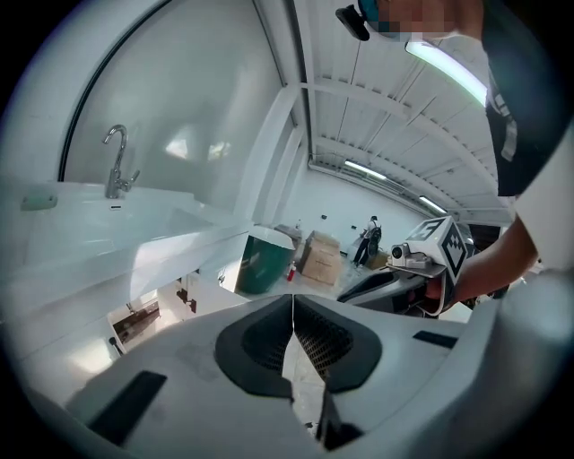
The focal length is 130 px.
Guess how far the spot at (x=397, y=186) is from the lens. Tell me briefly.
From the lens, the spot at (x=397, y=186) is about 354.0 centimetres away.
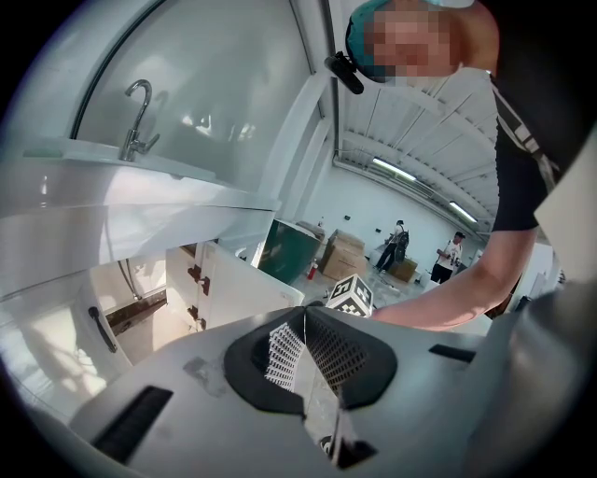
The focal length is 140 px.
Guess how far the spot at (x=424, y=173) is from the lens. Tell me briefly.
From the lens, the spot at (x=424, y=173) is about 259.5 centimetres away.
